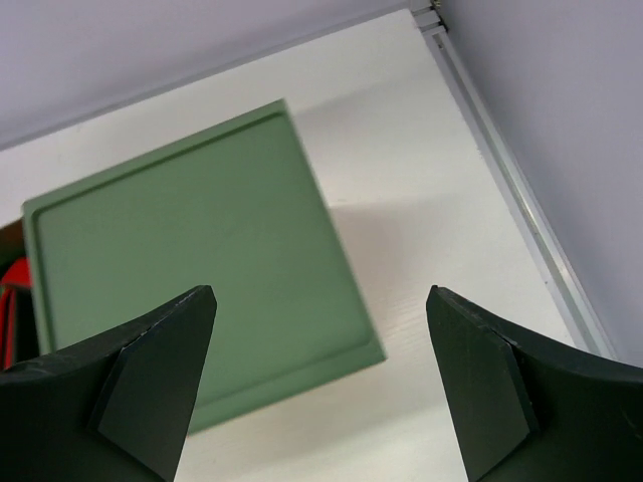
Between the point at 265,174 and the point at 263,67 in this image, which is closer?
the point at 265,174

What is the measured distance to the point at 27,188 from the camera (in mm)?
537

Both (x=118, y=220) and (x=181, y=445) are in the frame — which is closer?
(x=181, y=445)

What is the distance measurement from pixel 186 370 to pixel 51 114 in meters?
0.59

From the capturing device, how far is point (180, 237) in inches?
10.02

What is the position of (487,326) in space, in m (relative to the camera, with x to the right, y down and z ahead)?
(0.042, 0.022, 0.098)

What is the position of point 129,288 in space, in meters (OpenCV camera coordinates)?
(-0.120, 0.031, 0.250)

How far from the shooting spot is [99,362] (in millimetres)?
77

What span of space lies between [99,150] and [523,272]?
0.56 m

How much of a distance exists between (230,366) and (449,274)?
0.29 metres

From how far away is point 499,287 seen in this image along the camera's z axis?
430 mm

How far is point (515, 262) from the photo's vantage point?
43.5 centimetres

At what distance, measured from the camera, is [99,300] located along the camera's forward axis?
0.25 metres

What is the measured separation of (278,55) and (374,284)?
0.34m

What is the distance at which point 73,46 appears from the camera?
0.48 meters

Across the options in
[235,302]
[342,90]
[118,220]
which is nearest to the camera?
[235,302]

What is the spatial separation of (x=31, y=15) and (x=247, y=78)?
246mm

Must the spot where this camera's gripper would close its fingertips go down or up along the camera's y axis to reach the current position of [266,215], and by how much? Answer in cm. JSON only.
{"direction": "up", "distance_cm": 3.6}

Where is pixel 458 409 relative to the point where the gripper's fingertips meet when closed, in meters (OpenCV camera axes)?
(0.041, 0.028, -0.035)

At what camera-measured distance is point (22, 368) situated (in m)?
0.07

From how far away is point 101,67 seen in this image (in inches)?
20.32

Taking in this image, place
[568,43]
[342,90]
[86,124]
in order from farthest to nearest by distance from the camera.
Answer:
[86,124], [342,90], [568,43]

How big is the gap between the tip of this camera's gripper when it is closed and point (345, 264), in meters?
0.09

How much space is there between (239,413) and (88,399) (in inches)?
6.48

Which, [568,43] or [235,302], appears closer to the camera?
[235,302]

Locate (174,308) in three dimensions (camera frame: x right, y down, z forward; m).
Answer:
(-0.042, 0.020, 0.115)

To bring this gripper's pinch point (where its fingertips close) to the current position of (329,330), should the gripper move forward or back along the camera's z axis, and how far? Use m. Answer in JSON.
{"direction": "forward", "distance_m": 0.077}
